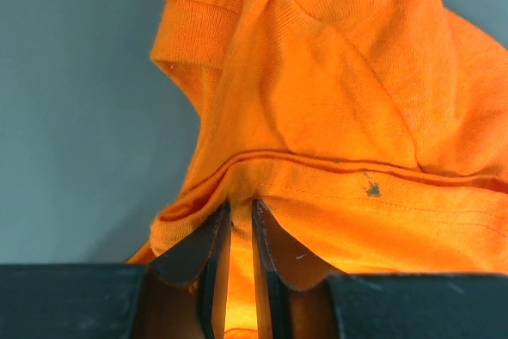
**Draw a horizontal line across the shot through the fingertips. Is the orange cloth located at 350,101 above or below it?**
Above

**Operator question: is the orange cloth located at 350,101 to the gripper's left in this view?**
Nope

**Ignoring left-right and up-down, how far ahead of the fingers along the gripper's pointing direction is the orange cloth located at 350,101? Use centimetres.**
1.6 cm

